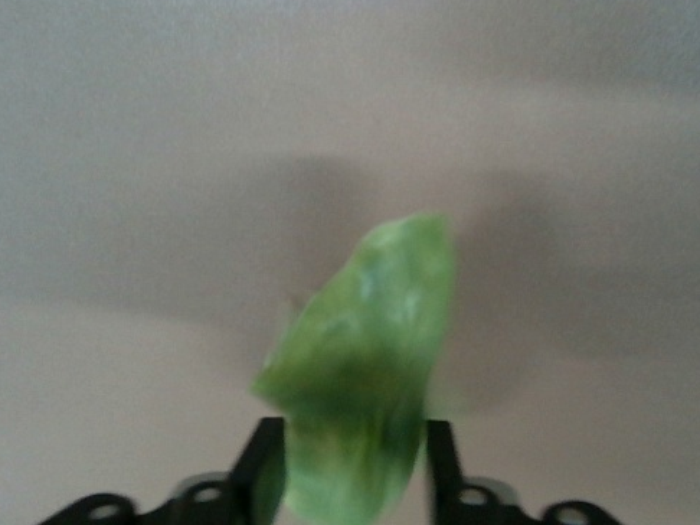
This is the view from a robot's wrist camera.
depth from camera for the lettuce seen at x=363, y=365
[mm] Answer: I'd say 164 mm.
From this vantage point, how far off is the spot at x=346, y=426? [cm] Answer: Around 16.5 cm.
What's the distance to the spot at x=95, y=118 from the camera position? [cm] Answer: The depth is 21.5 cm.
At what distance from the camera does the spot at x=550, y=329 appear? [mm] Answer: Close to 221 mm.
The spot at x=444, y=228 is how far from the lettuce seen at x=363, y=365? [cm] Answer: It's about 7.0 cm.
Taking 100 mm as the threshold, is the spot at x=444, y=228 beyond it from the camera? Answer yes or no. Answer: yes
